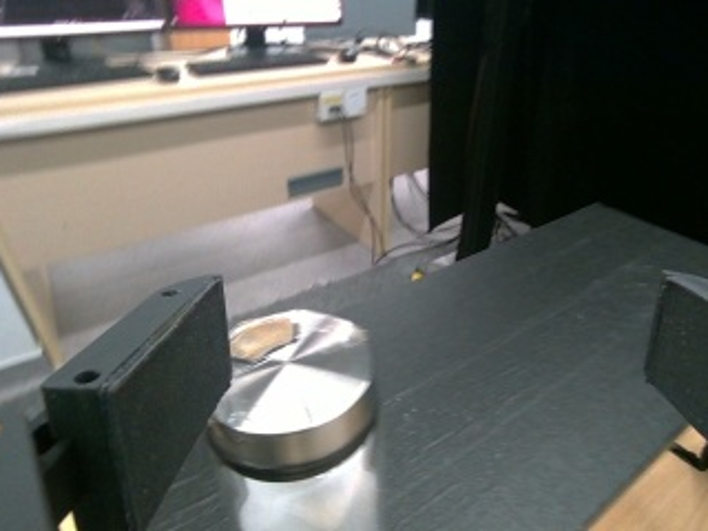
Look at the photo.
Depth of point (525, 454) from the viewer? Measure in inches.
Point (525, 454) sits about 10.2 in away.

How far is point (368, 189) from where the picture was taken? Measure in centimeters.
The camera is 209.6 cm from point (368, 189).

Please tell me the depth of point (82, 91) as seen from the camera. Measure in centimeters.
Looks like 146.8 cm.

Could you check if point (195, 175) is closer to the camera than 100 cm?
No.

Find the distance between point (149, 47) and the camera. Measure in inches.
It's about 74.6 in away.

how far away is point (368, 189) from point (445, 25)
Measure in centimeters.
Close to 78.9 cm.

